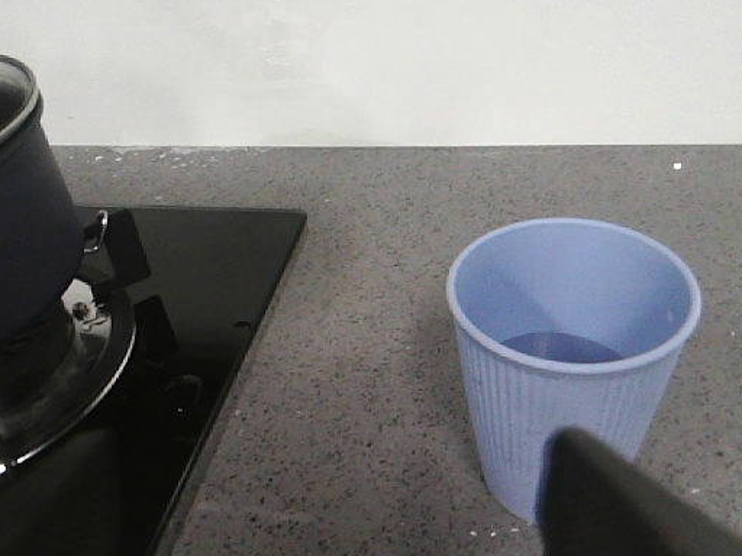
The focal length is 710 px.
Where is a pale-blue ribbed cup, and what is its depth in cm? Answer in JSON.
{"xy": [539, 283], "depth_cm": 29.6}
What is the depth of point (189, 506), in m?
0.32
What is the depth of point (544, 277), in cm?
29.4
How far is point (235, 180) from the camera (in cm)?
54.7
